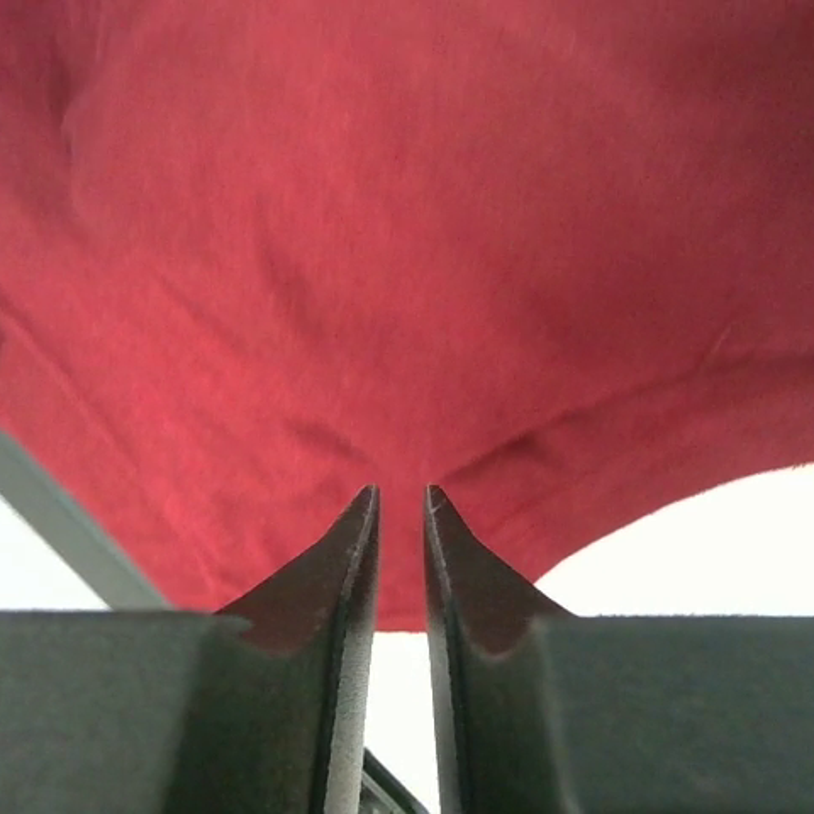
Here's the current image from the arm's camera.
### Along the approach vector, what's the offset from the TCP to the maroon cloth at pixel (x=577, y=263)?
6.5 centimeters or so.

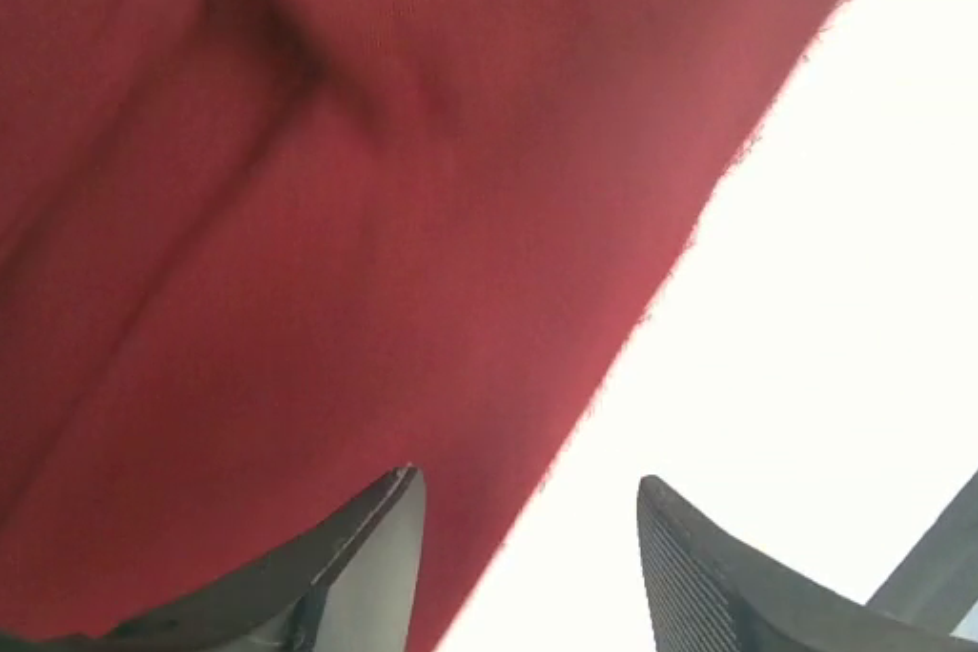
### Along the approach vector, what's the offset from the TCP to the maroon cloth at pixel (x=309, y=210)?
4.6 centimeters or so.

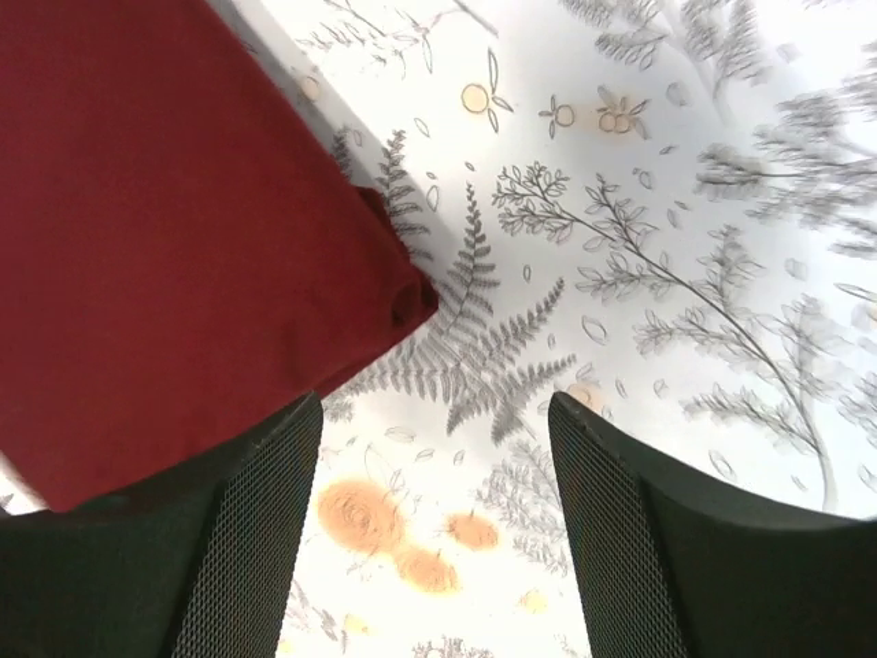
### Along the approach vector, what's the offset from the TCP to the maroon cloth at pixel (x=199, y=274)?
7.3 centimeters or so.

